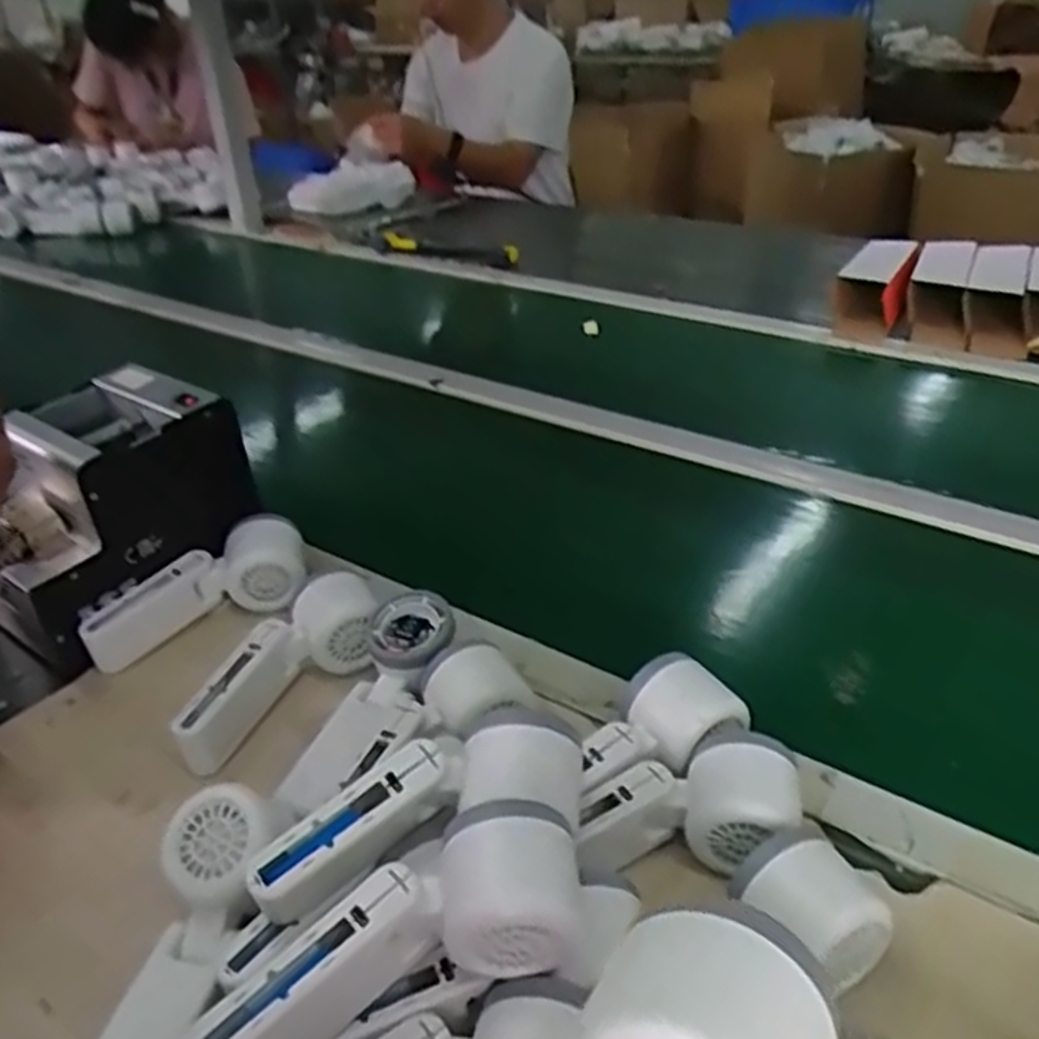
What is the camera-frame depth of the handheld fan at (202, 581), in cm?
66.2
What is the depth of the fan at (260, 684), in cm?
59.6
